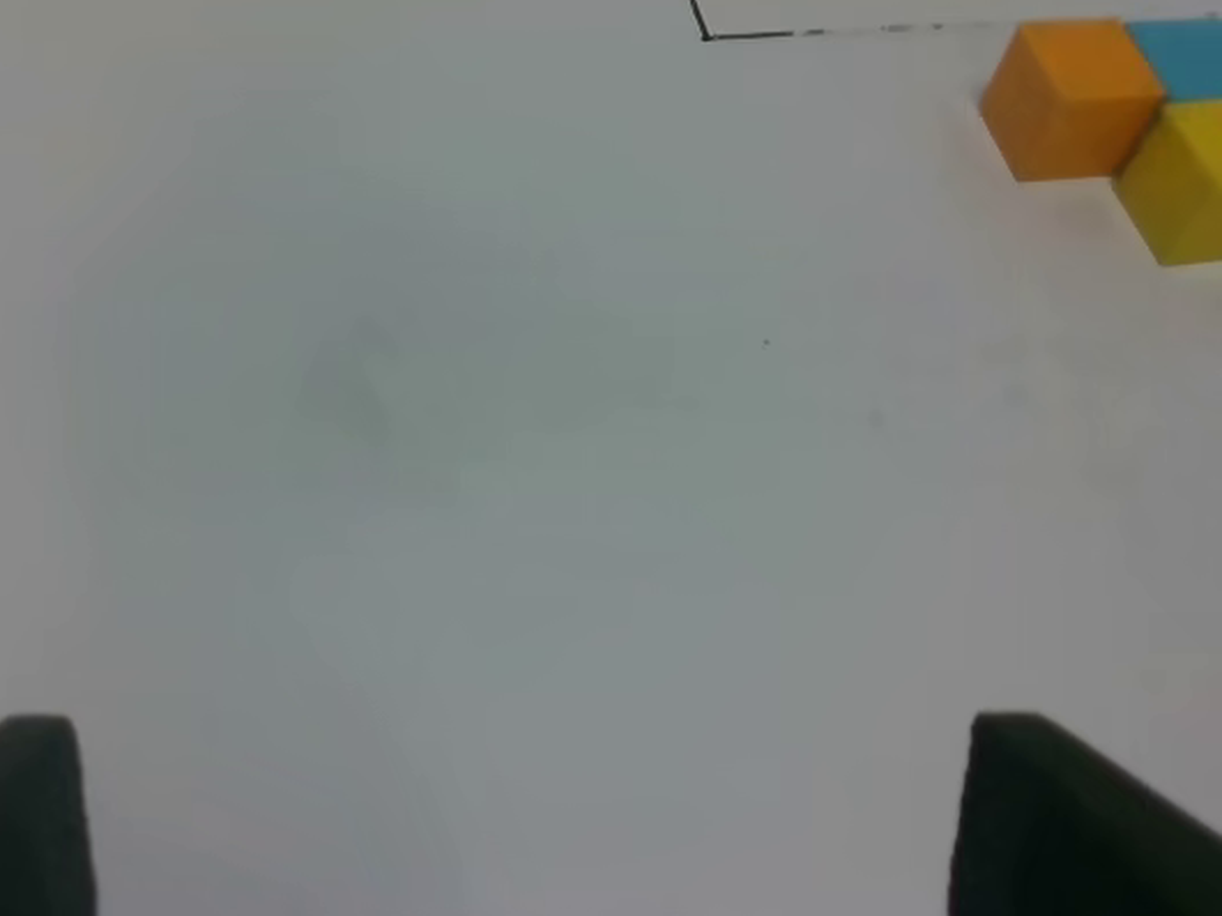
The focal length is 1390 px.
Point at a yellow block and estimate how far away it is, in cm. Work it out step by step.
Pixel: (1167, 187)
Edge pixels: (1169, 107), (1169, 263)
Apparent size = 263 - 107 = 156 px
True size ≈ 5.2 cm
Distance = focal length * true size / apparent size = 1390 * 5.2 / 156 = 46.3 cm
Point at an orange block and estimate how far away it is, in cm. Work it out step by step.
Pixel: (1071, 102)
Edge pixels: (981, 105), (1162, 93)
Apparent size = sqrt((1162 - 981)^2 + (105 - 93)^2) = 181 px
True size ≈ 6.2 cm
Distance = focal length * true size / apparent size = 1390 * 6.2 / 181 = 47.6 cm
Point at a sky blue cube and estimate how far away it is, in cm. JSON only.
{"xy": [1184, 49], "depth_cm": 48.2}
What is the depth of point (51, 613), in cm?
36.4
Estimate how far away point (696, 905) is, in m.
0.332
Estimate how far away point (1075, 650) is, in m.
0.383
